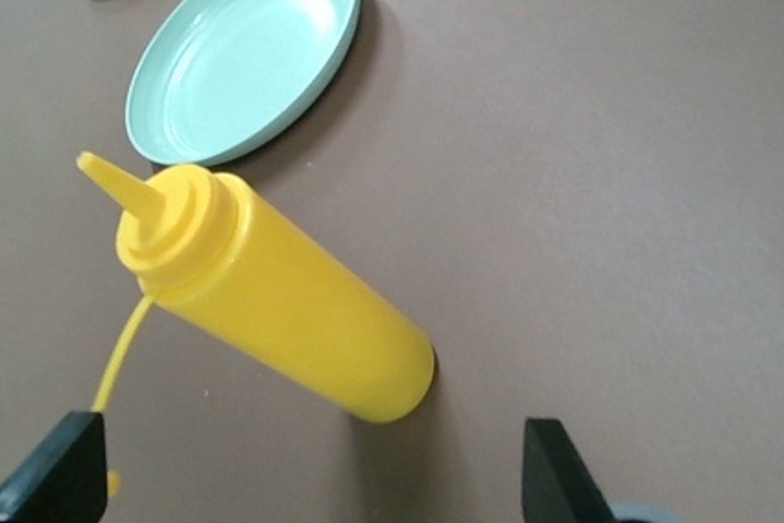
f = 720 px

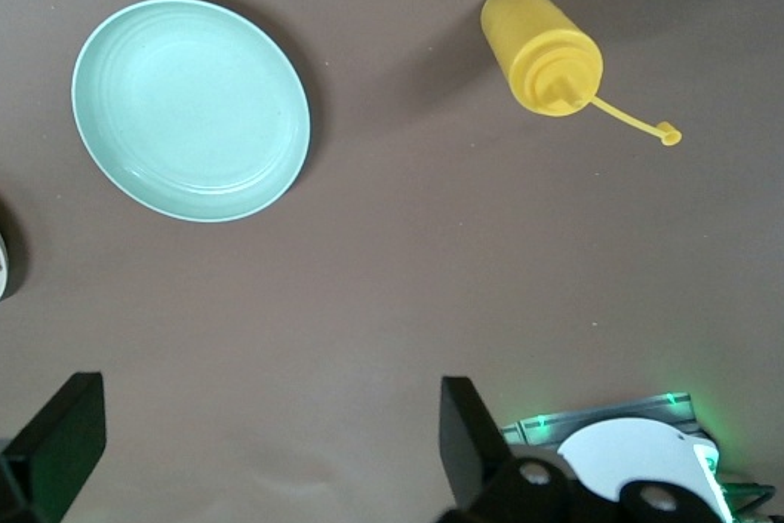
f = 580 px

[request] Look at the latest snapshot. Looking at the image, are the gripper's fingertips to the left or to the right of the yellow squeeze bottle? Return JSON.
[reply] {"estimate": "left"}
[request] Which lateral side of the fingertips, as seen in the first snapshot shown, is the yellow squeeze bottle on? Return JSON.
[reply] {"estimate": "left"}
